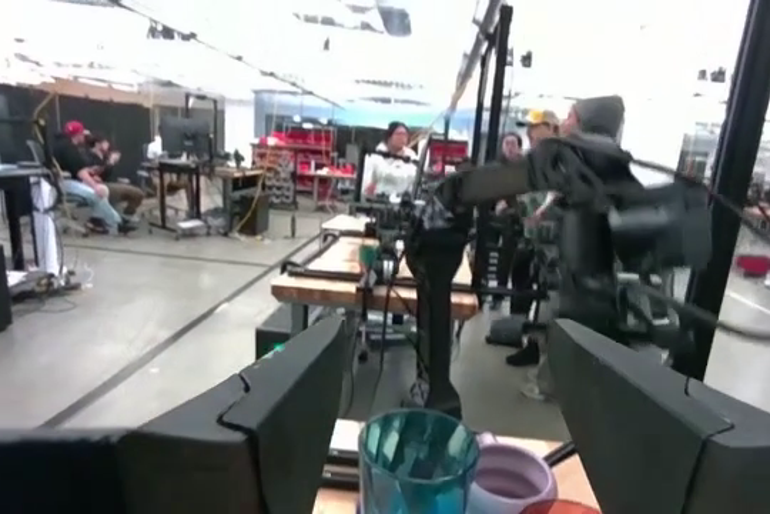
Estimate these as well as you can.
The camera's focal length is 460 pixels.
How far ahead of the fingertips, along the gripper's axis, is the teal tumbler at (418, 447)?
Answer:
21.1 centimetres
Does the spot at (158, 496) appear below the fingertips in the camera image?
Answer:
yes
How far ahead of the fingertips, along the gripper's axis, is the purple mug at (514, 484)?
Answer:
22.2 centimetres
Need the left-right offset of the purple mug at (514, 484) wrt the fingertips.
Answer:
right 7.9 centimetres
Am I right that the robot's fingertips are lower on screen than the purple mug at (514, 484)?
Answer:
no
